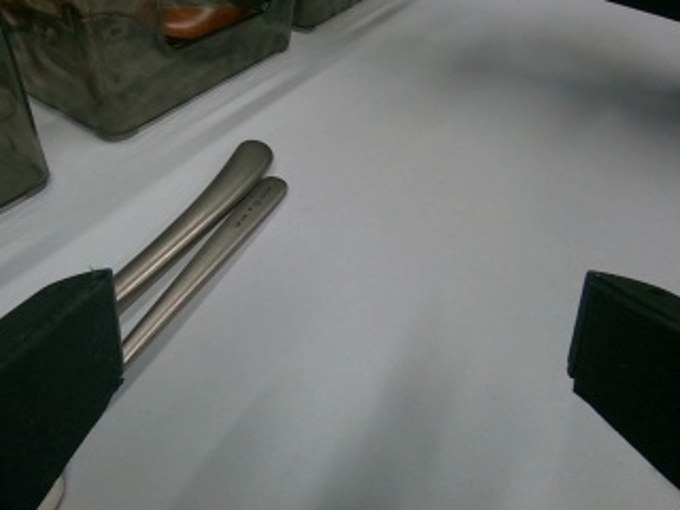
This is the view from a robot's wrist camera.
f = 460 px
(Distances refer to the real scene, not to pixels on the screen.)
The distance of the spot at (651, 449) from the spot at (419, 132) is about 20.8 cm.
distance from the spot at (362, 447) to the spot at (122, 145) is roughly 16.7 cm
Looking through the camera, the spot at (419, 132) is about 25.8 cm away.
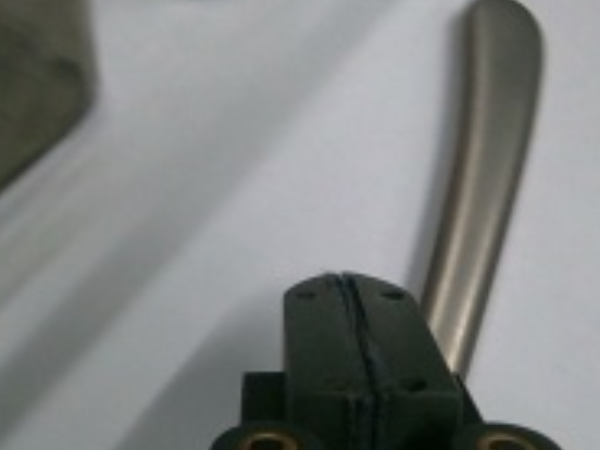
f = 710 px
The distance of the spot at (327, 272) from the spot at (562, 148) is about 5.9 cm.
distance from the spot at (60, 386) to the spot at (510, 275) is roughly 8.0 cm
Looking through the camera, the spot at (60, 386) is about 10.7 cm away.
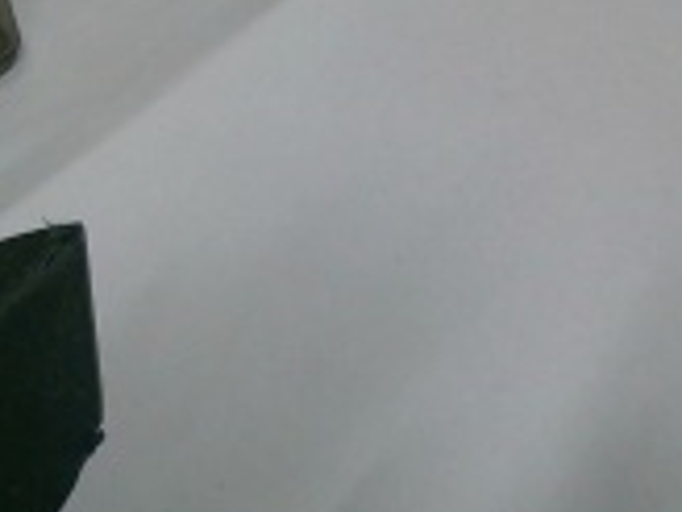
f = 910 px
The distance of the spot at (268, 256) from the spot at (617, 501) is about 7.5 cm.
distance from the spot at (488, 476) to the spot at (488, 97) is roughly 8.9 cm
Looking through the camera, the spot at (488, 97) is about 19.8 cm away.
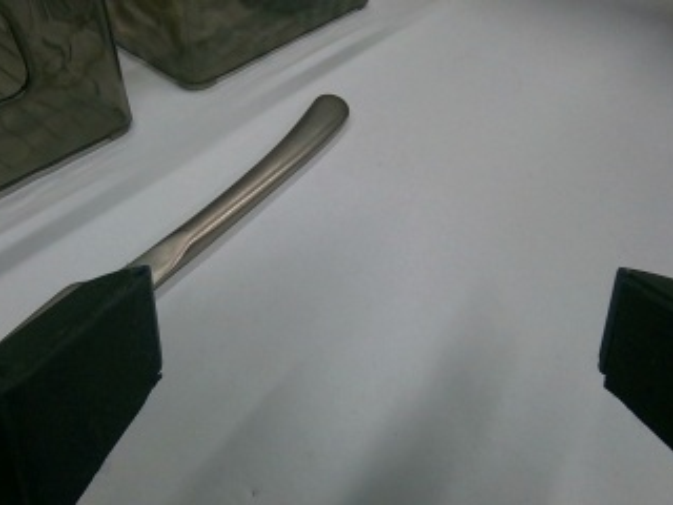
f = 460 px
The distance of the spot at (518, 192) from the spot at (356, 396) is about 12.0 cm.
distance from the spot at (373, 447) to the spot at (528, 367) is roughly 5.8 cm
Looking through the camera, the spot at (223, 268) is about 15.5 cm away.
